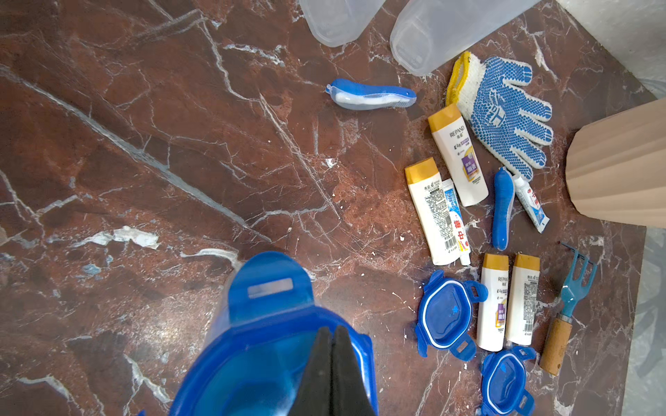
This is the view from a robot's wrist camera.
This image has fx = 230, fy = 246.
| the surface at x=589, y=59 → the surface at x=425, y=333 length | 54.5 cm |
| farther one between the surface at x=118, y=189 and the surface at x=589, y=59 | the surface at x=589, y=59 |
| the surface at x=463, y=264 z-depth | 30.7 cm |
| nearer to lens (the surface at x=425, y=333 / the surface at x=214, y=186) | the surface at x=214, y=186 |
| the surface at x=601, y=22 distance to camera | 42.4 cm |
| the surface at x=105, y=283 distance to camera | 18.7 cm |
